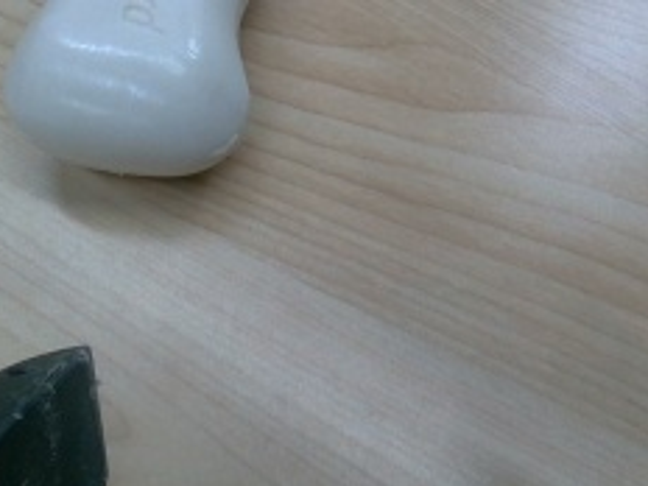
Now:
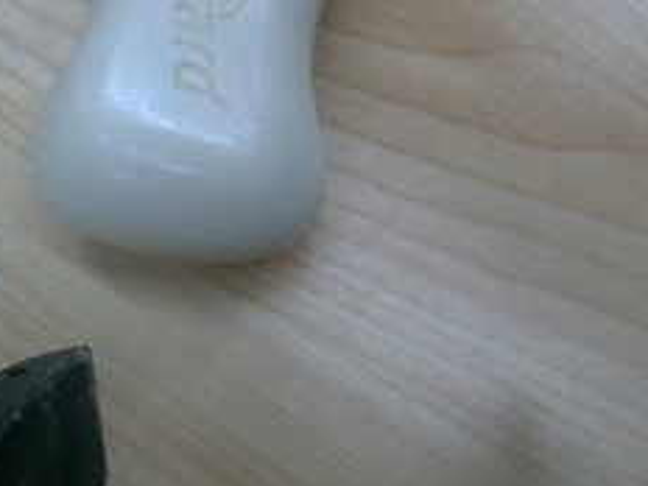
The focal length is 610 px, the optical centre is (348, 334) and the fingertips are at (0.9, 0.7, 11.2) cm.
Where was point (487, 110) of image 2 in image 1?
[389, 84]
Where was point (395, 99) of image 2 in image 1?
[312, 77]
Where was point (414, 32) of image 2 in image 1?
[326, 32]
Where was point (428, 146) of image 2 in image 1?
[342, 109]
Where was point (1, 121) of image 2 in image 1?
out of view
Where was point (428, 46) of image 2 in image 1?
[338, 41]
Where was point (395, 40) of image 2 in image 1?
[310, 37]
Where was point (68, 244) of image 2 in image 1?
[30, 181]
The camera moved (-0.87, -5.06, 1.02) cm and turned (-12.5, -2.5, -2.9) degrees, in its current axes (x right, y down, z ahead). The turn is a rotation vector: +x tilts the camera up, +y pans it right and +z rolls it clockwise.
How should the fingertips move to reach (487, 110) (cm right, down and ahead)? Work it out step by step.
Match in image 1: (389, 84)
Lens distortion: small
Without the rotation = (389, 84) rotated by (12.5, 2.5, 2.9) degrees = (441, -88)
Shift in y = -88 - 110 = -198 px
Pixels from centre = -88 - 334 = -422 px
Depth = (focal length * move down - pixels from centre * move ahead) / shift = (610 * (-5.06) - (-422) * 1.02) / (-198) = (-3086.6 - (-430.44)) / (-198) = -2656.16 / (-198) = 13.4 cm
Right of the camera = (x - centre x) * depth / focal length = (487 - 348) * 13.4 / 610 = 3.1 cm
Down from the camera = (y - centre y) * depth / focal length = (110 - 334) * 13.4 / 610 = -4.9 cm
From the fingertips = (right, down, depth) - fingertips = (3.1, -4.9, 13.4) - (0.9, 0.7, 11.2) = (2.2, -5.6, 2.2) cm
Between the fingers? no
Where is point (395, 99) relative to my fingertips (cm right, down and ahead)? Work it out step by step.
Match in image 1: (312, 77)
Lens distortion: small
Without the rotation = (312, 77) rotated by (12.5, 2.5, 2.9) degrees = (354, -99)
Shift in y = -99 - 99 = -198 px
Pixels from centre = -99 - 334 = -433 px
Depth = (focal length * move down - pixels from centre * move ahead) / shift = (610 * (-5.06) - (-433) * 1.02) / (-198) = (-3086.6 - (-441.66)) / (-198) = -2644.94 / (-198) = 13.4 cm
Right of the camera = (x - centre x) * depth / focal length = (395 - 348) * 13.4 / 610 = 1.0 cm
Down from the camera = (y - centre y) * depth / focal length = (99 - 334) * 13.4 / 610 = -5.2 cm
From the fingertips = (right, down, depth) - fingertips = (1.0, -5.2, 13.4) - (0.9, 0.7, 11.2) = (0.1, -5.9, 2.2) cm
Between the fingers? no
